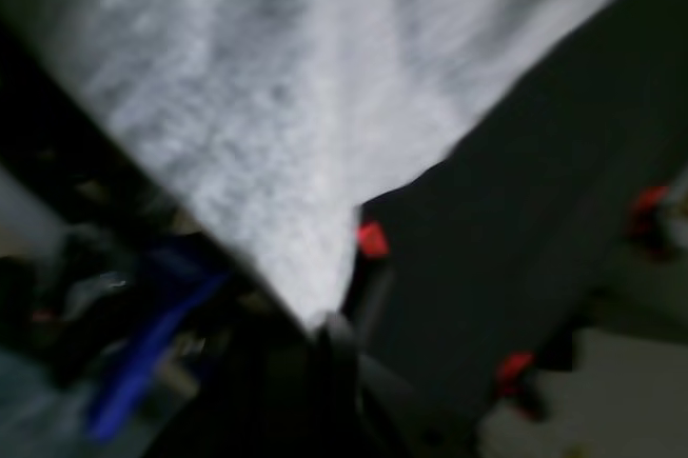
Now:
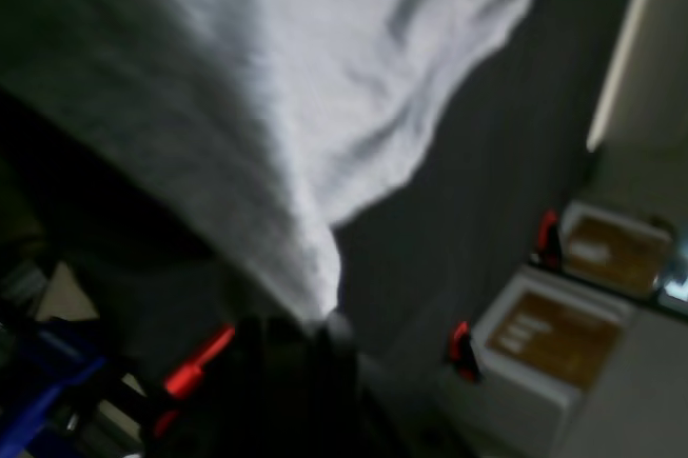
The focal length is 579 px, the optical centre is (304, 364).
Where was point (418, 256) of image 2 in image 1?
[599, 110]
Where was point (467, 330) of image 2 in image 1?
[653, 198]
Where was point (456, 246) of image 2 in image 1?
[651, 90]
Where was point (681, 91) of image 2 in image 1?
out of view
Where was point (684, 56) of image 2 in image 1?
out of view
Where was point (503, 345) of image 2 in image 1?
out of view
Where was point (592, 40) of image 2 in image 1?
out of view
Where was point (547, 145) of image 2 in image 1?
out of view
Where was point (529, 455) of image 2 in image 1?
out of view
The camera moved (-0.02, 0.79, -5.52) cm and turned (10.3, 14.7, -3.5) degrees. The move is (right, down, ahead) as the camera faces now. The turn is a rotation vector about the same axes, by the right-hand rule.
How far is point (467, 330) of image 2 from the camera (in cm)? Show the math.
In image 1: (653, 198)
Lens distortion: small
Without the rotation = (653, 198) rotated by (-10.3, -14.7, 3.5) degrees = (472, 333)
Disparity in x = 472 − 467 = 5 px, too small to triangulate
Depth ≈ 78.3 cm
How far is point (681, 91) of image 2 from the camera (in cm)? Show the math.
In image 1: out of view, so can't triangulate
Depth ≈ 76.7 cm
